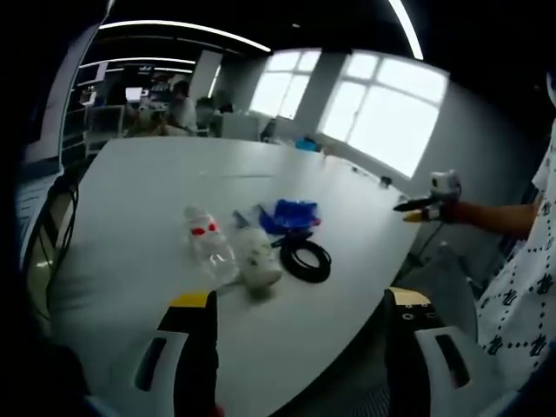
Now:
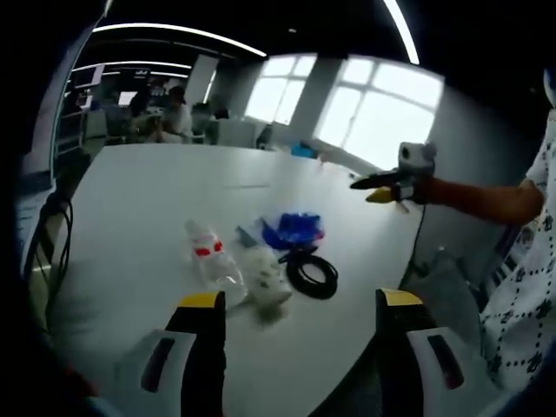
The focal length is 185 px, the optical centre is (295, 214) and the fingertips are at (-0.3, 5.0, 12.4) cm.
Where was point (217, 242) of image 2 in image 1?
[212, 223]
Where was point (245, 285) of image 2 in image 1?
[236, 264]
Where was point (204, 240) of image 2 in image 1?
[200, 221]
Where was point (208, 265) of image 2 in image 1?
[203, 245]
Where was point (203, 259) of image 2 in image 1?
[199, 239]
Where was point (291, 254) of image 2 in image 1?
[286, 239]
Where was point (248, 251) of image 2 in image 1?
[241, 232]
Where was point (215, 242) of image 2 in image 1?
[210, 223]
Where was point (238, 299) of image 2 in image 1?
[229, 278]
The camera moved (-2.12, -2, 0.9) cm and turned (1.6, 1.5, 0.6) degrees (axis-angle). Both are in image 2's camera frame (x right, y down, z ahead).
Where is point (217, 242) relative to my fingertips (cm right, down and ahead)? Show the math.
Same point in image 1: (212, 223)
Lens distortion: too large to triangulate
Depth ≈ 26.9 cm
Right of the camera ≈ -12.2 cm
Down from the camera ≈ 4.4 cm
From the fingertips = (right, down, depth) - fingertips = (-12.2, 4.4, 26.9) - (-0.3, 5.0, 12.4) = (-11.9, -0.6, 14.5) cm
Between the fingers? no
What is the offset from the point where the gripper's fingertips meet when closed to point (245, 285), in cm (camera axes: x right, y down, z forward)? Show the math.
Same point in image 1: (236, 264)
Lens distortion: too large to triangulate
Depth ≈ 24.1 cm
Right of the camera ≈ -7.1 cm
Down from the camera ≈ 10.0 cm
From the fingertips = (right, down, depth) - fingertips = (-7.1, 10.0, 24.1) - (-0.3, 5.0, 12.4) = (-6.8, 5.0, 11.7) cm
Between the fingers? no
